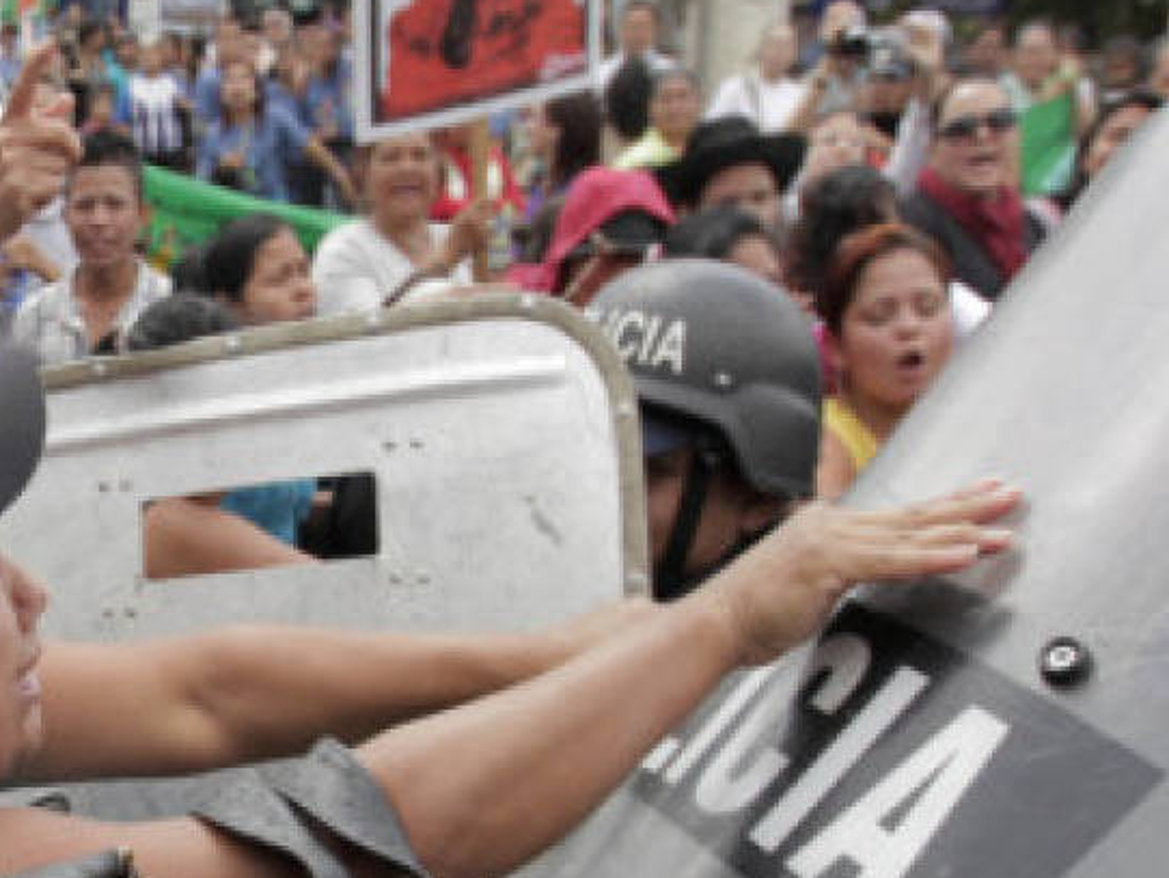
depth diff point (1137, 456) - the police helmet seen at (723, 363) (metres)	-0.87
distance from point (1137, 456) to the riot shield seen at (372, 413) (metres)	0.90
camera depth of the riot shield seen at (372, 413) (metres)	2.30
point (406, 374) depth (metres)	2.29
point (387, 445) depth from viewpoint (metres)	2.30
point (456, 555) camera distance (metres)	2.29
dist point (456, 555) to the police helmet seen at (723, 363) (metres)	0.31
